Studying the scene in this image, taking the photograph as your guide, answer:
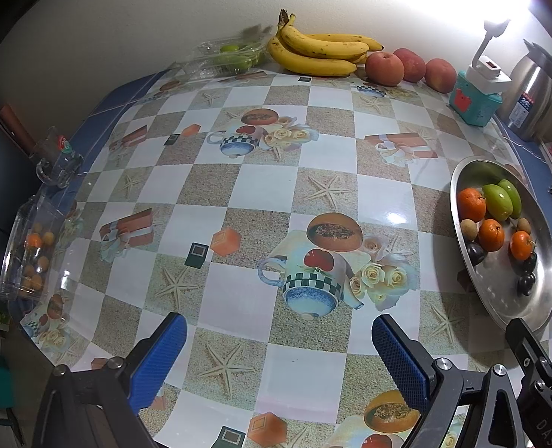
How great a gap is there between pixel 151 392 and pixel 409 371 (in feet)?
0.32

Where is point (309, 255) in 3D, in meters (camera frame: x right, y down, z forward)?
(0.030, 0.028, 0.203)

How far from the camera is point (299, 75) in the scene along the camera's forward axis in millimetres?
359

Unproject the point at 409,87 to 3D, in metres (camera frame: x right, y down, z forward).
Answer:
(0.253, -0.273, 0.332)

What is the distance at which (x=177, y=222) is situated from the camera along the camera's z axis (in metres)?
0.23

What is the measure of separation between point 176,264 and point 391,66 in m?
0.44

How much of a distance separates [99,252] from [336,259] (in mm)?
284

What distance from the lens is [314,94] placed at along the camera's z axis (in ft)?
1.04

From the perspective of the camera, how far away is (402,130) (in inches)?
10.64

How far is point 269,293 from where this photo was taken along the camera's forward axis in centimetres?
19.0

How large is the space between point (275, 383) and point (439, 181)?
0.932ft

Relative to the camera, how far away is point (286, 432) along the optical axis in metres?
0.13

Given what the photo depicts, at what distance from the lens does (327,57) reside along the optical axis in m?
0.32

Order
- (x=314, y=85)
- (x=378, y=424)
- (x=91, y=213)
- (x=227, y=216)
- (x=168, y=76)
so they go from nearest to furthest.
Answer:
(x=378, y=424) → (x=227, y=216) → (x=91, y=213) → (x=314, y=85) → (x=168, y=76)

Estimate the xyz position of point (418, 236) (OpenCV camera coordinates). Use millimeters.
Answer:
(144, 9, 200)

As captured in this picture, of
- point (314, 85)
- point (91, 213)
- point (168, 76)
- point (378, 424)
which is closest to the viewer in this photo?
point (378, 424)

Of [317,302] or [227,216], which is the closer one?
[317,302]

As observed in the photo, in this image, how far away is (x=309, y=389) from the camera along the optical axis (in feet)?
0.48

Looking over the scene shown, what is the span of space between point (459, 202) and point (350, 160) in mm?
136

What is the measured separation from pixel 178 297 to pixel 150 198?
0.14 meters

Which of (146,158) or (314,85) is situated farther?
(314,85)

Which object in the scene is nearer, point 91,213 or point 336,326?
point 336,326

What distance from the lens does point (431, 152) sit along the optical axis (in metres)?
0.25
